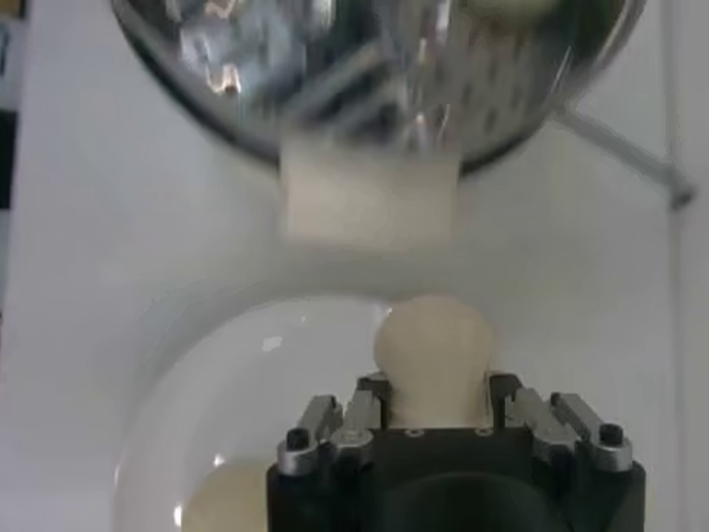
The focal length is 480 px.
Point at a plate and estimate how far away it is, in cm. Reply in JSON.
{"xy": [291, 353], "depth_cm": 37.7}
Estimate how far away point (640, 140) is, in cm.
45.6
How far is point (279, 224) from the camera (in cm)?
38.9
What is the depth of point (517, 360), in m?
0.418
